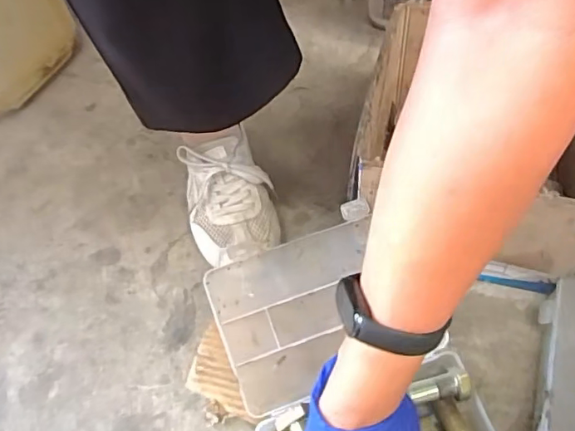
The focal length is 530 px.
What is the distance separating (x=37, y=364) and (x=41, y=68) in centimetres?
45.0

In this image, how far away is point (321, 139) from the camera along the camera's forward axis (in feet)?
2.44

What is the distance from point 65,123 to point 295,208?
378 millimetres

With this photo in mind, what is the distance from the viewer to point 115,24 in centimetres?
44.1

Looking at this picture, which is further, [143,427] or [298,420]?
[143,427]

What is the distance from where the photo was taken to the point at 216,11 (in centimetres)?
46.0

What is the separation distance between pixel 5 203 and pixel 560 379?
694 mm

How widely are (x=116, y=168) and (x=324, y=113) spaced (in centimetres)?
30.1

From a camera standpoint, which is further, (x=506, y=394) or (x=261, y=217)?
(x=261, y=217)

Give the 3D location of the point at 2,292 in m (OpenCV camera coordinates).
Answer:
(-0.335, 0.093, 0.652)

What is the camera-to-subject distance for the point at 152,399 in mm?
561

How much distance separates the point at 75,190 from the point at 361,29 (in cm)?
50.2

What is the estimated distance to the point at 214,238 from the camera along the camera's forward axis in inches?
24.50

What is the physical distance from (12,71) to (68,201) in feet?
0.71

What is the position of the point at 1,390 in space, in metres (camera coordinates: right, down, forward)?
(-0.304, 0.189, 0.585)

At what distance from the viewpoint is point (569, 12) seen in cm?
18.9

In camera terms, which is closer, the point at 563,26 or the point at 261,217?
the point at 563,26

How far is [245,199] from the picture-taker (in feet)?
2.04

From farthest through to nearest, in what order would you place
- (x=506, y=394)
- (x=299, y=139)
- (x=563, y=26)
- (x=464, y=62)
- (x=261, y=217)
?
(x=299, y=139), (x=261, y=217), (x=506, y=394), (x=464, y=62), (x=563, y=26)

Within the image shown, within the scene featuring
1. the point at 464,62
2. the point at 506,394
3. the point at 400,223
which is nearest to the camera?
the point at 464,62

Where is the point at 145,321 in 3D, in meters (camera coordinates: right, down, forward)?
(-0.160, 0.122, 0.613)

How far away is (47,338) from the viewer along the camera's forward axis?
61.4 centimetres

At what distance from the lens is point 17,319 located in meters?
0.63
